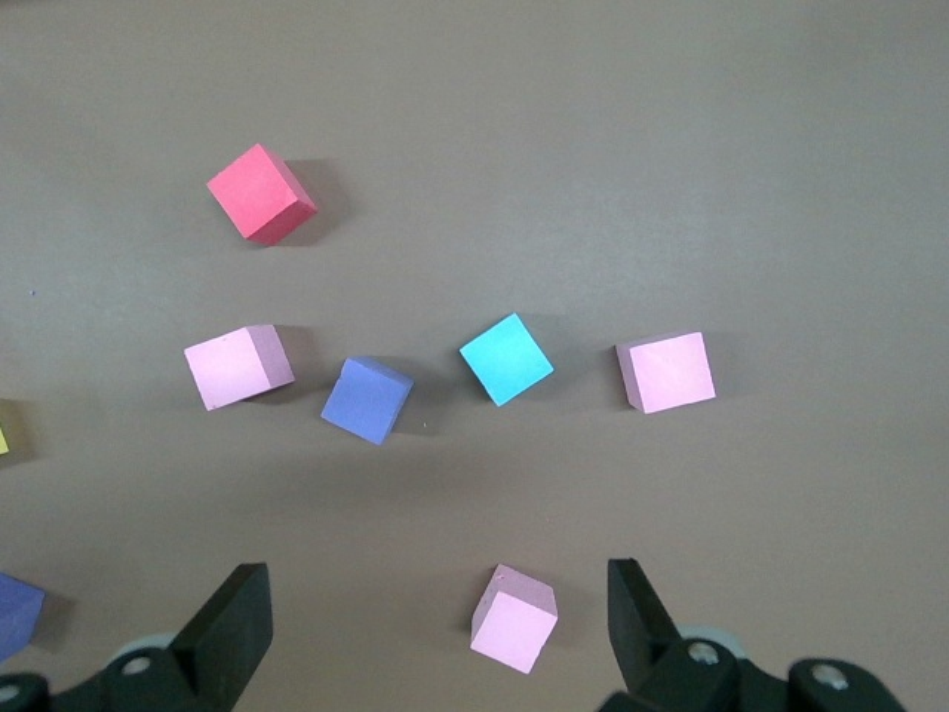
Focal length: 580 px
How far does the camera sit from the pink block in millimetres? Answer: 512
Width of the pink block please. Measure in millimetres. Answer: 70
